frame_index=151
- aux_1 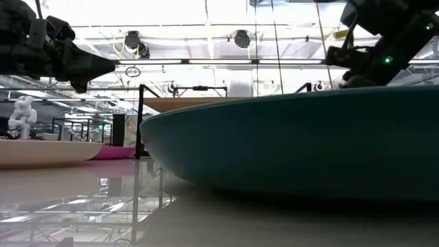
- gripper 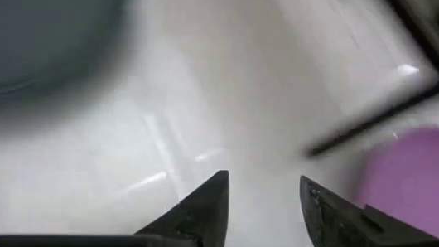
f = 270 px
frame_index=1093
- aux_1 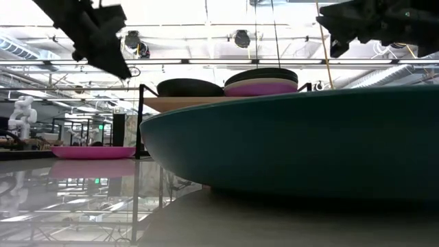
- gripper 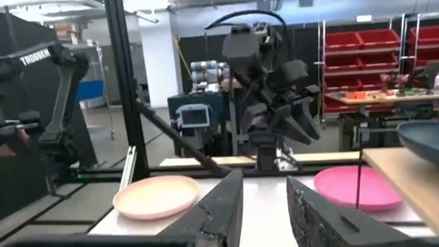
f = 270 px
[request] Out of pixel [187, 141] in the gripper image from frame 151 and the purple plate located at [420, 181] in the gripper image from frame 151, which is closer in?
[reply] pixel [187, 141] in the gripper image from frame 151
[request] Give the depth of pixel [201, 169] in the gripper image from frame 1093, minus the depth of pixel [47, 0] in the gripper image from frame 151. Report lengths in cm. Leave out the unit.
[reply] 55.8
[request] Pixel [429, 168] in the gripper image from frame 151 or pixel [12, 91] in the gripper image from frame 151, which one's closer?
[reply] pixel [12, 91] in the gripper image from frame 151
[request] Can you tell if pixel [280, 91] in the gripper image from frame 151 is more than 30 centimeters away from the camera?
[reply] no
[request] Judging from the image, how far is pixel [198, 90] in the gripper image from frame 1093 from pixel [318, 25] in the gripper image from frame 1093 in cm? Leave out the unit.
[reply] 203.9
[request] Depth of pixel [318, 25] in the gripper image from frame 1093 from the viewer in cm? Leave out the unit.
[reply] 357.0
